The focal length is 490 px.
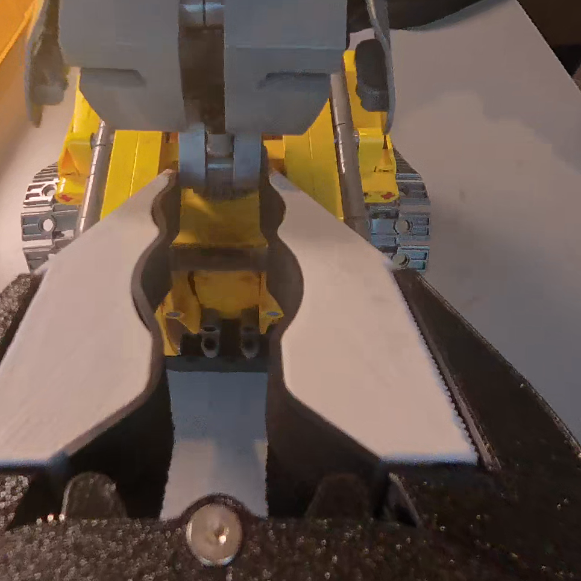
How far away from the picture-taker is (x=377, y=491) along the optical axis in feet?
0.230

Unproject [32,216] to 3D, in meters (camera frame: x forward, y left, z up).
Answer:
(0.170, 0.098, 0.029)

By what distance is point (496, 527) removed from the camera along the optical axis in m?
0.064

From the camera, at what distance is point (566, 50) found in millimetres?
440

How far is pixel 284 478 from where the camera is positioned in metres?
0.220

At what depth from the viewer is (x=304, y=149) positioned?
6.41 inches

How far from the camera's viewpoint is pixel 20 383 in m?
0.071

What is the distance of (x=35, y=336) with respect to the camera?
0.256 feet

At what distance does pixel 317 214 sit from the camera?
0.373 ft

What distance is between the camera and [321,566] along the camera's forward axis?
0.180 ft
